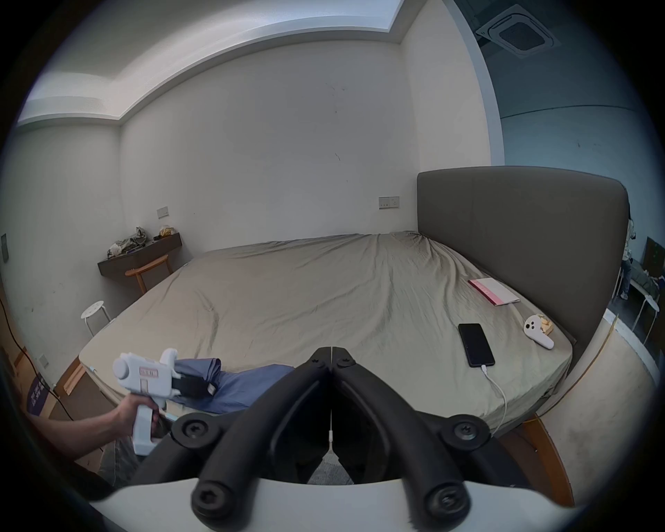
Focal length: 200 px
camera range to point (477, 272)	30.5 inches
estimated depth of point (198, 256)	59.1 inches
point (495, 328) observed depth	17.6 inches
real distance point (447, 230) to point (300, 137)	50.1 inches
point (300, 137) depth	51.8 inches
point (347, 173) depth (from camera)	56.2 inches
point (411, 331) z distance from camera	20.3 inches
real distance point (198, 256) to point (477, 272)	79.6 inches
